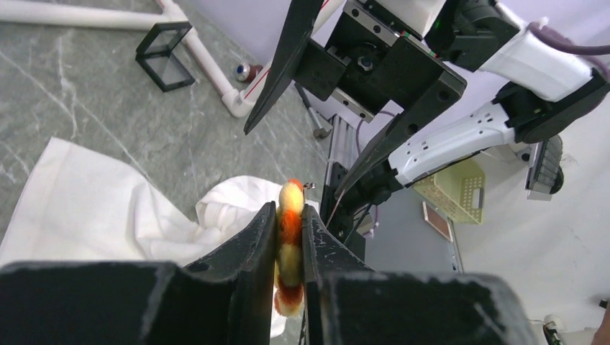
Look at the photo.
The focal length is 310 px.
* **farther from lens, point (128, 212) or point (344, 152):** point (344, 152)
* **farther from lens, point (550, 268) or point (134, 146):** point (550, 268)
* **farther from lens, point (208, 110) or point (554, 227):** point (554, 227)
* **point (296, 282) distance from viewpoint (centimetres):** 12.5
